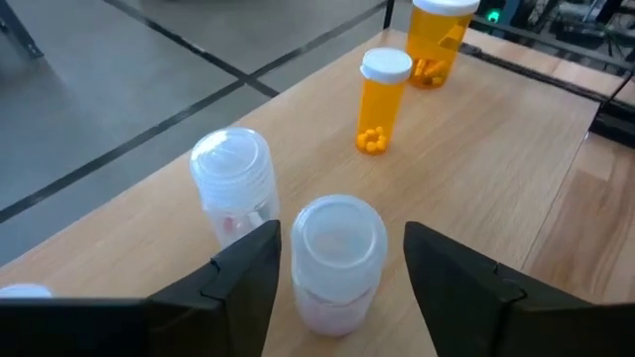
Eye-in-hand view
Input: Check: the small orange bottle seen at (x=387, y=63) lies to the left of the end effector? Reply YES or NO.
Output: NO.
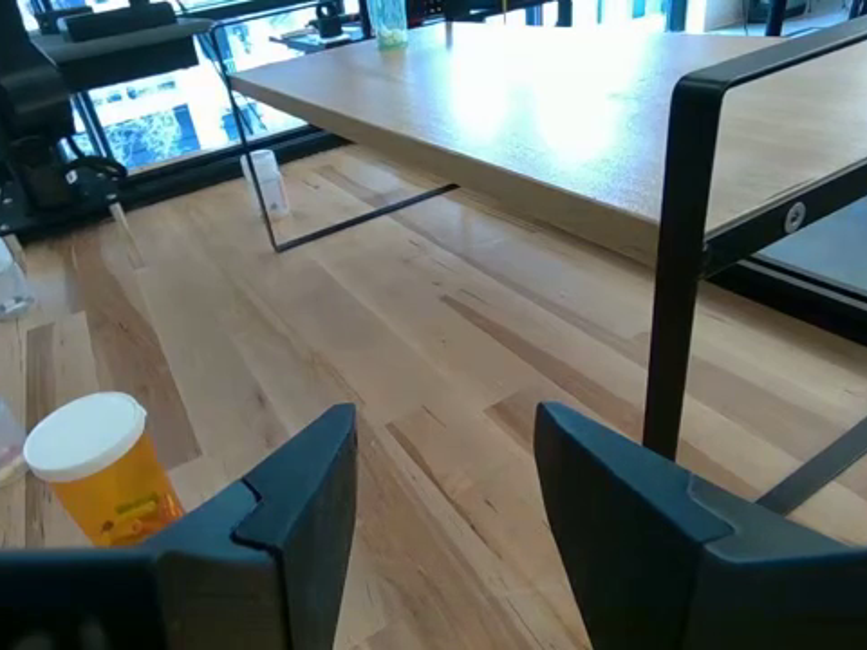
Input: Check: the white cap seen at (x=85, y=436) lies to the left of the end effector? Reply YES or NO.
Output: YES.
